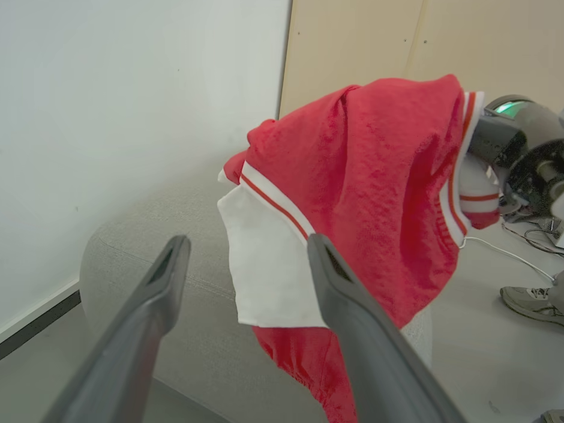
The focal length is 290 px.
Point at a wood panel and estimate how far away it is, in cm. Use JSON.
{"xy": [355, 32], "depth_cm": 122.4}
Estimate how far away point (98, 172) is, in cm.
71.7
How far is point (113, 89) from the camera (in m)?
0.691
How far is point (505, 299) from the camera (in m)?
0.859
